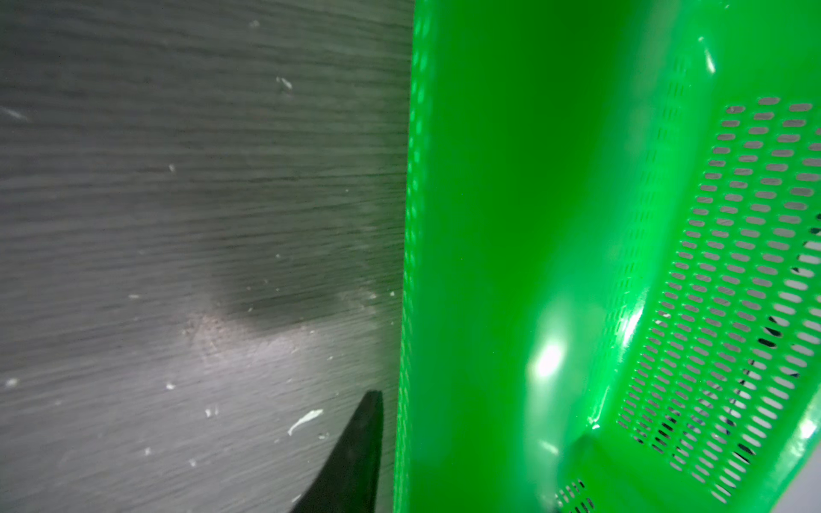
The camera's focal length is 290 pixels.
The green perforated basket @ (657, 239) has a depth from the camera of 6.9 inches.
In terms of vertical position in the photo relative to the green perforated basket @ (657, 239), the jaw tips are further down.
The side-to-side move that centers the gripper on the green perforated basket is 5.7 inches to the right.
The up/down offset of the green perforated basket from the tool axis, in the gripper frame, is 0.5 inches up.
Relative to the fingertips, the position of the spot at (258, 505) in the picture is lower.
